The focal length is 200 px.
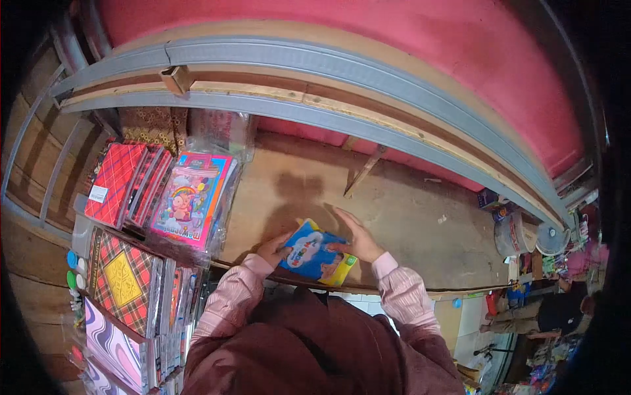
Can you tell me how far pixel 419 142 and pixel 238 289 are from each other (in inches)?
15.95

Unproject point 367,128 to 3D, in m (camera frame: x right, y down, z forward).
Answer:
(0.078, -0.089, 0.243)

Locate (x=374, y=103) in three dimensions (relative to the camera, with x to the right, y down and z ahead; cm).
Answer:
(9.3, -13.0, 24.9)

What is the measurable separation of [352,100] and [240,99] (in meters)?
0.148

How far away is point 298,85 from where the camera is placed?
239 mm

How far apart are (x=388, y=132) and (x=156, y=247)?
2.069 ft

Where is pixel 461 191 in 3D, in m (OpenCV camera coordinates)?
(0.749, -0.030, 0.771)

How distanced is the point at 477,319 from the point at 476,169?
6.824ft

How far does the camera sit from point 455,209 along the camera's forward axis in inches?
28.59

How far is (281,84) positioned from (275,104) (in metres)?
0.035

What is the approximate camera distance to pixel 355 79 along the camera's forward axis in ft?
0.563

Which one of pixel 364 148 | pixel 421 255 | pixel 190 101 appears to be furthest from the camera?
pixel 364 148

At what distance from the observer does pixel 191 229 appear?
1.599 ft

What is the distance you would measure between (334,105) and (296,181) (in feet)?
1.482

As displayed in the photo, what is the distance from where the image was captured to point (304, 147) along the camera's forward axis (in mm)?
717

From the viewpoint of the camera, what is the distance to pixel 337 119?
0.238m

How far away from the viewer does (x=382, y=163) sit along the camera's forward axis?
738mm

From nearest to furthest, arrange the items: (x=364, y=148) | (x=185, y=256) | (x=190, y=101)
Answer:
(x=190, y=101) → (x=185, y=256) → (x=364, y=148)

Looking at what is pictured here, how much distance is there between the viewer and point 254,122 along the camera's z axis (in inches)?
23.86

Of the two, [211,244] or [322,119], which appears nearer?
[322,119]

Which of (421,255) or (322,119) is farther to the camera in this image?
(421,255)

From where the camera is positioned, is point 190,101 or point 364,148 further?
point 364,148

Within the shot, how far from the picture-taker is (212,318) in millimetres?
307
